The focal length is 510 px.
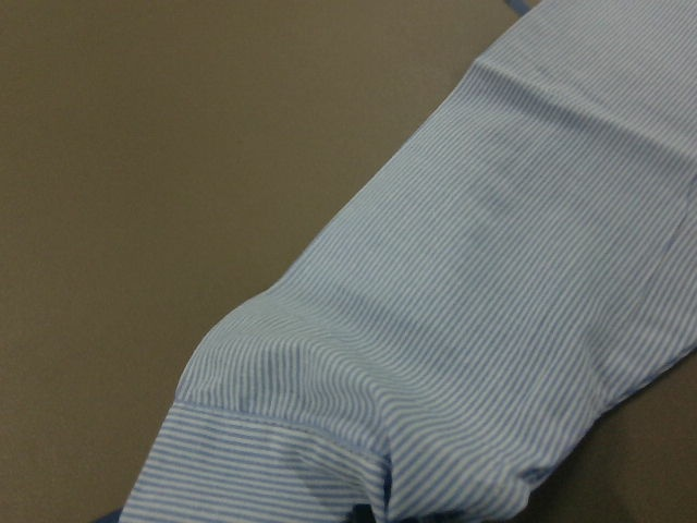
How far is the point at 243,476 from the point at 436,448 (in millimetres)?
72

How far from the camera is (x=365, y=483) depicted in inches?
7.03

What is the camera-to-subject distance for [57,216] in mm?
260

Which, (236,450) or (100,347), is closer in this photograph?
(236,450)

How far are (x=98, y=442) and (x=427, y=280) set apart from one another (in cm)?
15.1

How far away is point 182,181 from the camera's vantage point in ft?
0.875

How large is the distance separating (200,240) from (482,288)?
0.135 m

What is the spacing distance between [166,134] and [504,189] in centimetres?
18.7

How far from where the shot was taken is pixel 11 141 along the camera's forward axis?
0.955ft

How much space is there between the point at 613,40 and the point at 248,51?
0.220 m

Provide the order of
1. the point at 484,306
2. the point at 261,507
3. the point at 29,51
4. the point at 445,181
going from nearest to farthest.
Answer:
the point at 261,507 → the point at 484,306 → the point at 445,181 → the point at 29,51

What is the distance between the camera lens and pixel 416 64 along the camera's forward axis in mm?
300

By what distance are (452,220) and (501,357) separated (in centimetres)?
7.0

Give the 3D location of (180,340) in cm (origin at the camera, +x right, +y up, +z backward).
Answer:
(-7.4, -3.3, -22.1)

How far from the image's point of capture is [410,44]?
1.018 ft

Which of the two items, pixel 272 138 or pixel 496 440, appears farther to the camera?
pixel 272 138

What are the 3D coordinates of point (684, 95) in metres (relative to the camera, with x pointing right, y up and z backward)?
(0.181, 0.092, -0.273)

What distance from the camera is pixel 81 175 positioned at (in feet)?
0.896

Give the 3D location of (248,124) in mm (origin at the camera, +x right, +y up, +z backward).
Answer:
(-56, 78, -284)

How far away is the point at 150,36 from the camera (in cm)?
33.2

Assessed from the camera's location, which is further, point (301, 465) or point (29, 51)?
point (29, 51)

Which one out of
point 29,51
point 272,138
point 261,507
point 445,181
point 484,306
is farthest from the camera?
point 29,51

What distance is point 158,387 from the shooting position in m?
0.211
